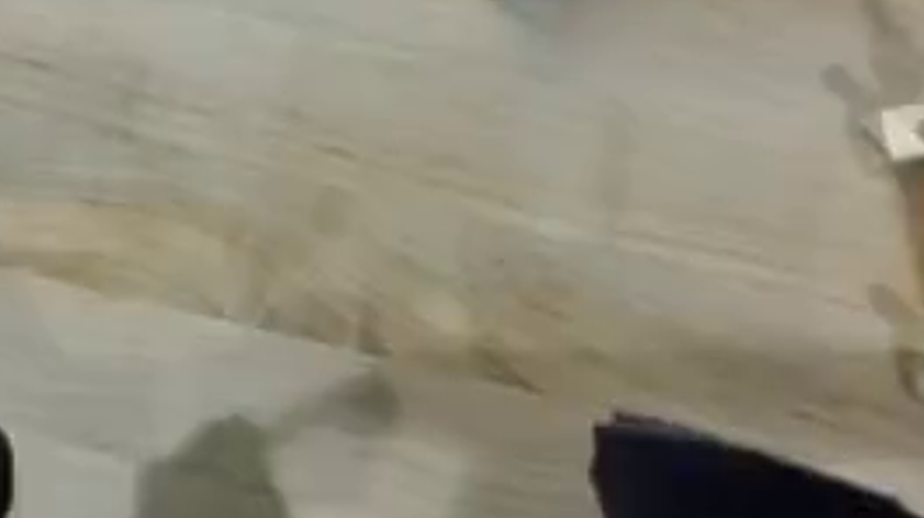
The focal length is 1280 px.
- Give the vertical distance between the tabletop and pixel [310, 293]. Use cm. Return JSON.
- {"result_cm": 0.0}
